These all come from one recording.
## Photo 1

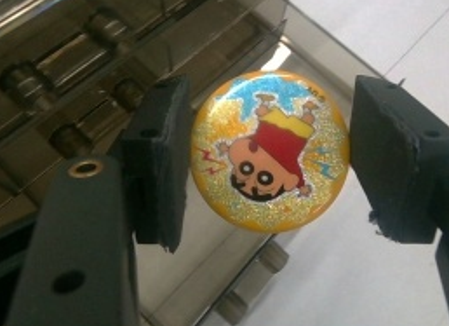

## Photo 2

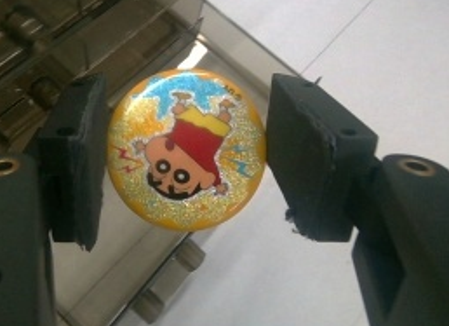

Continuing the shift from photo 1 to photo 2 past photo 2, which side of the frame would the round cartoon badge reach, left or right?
left
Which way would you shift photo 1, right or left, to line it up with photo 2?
left
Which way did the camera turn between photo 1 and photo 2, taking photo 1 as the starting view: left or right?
right
